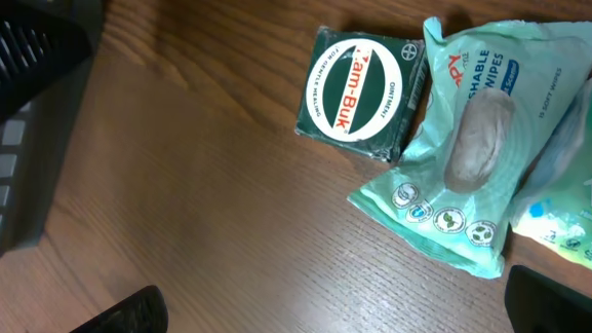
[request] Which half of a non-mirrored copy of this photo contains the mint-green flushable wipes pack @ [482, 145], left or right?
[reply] Right
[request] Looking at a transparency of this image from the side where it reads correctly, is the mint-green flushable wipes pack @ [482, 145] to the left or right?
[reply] Right
